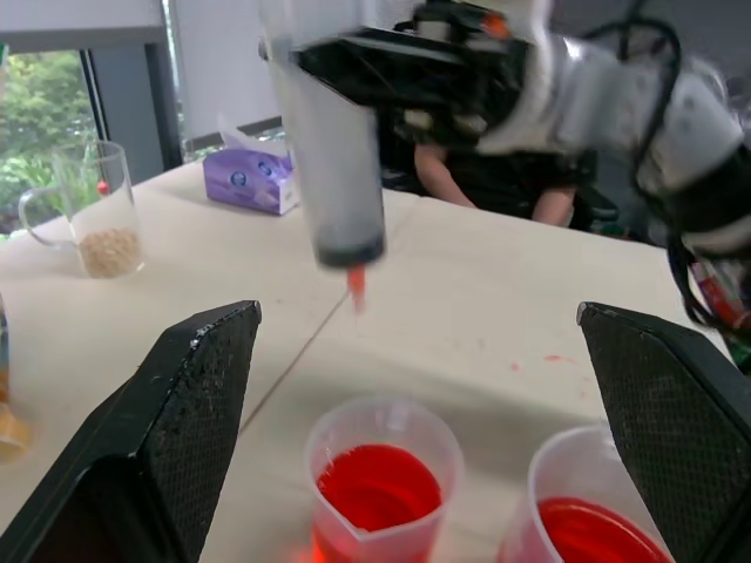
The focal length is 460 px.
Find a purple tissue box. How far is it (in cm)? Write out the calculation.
Pixel: (247, 178)
Edge pixels: (247, 206), (255, 151)
Apparent size = √((255 − 247)² + (206 − 151)²) = 56 px
Real size ≈ 7.4 cm
Distance = focal length × real size / apparent size = 460 × 7.4 / 56 = 60.8 cm
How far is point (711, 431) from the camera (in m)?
0.062
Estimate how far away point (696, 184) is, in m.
0.252
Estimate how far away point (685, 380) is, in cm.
6.7
